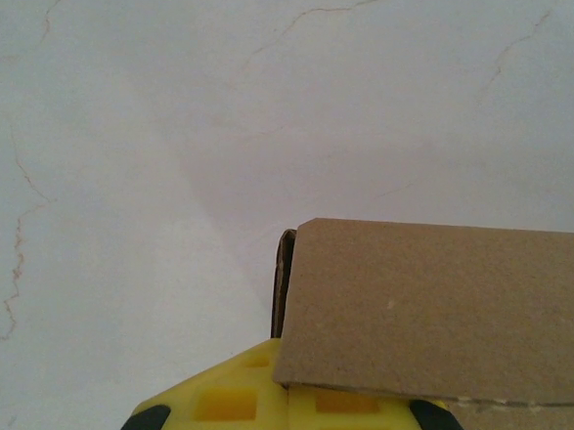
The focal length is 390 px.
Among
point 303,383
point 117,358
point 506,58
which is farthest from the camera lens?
point 506,58

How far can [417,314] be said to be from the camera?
7.2 centimetres

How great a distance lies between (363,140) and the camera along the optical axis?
283 millimetres

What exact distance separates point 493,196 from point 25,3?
1.388 ft

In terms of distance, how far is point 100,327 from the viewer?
0.258 metres

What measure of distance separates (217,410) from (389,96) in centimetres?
26.9

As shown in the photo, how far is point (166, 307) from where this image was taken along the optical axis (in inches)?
10.17

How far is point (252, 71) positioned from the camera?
30.5 centimetres

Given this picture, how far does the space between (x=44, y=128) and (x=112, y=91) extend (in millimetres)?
62

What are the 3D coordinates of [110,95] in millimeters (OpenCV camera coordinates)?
(-143, -97, 309)

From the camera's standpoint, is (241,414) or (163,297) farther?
(163,297)

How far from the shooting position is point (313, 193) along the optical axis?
27.4cm

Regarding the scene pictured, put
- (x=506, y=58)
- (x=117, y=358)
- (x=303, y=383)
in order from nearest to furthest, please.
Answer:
(x=303, y=383) < (x=117, y=358) < (x=506, y=58)

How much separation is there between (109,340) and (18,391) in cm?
6.8

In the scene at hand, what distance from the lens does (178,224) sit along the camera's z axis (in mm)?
274

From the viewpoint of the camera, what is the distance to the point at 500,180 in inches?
10.53

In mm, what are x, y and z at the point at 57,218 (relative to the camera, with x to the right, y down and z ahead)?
(-171, 2, 282)

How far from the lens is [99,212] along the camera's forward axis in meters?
0.281

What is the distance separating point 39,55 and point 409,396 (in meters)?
0.387

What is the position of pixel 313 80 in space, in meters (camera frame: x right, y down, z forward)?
(0.020, -0.104, 0.299)

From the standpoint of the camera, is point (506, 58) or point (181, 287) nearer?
point (181, 287)

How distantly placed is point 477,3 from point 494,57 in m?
0.051

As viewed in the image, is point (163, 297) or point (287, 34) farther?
point (287, 34)
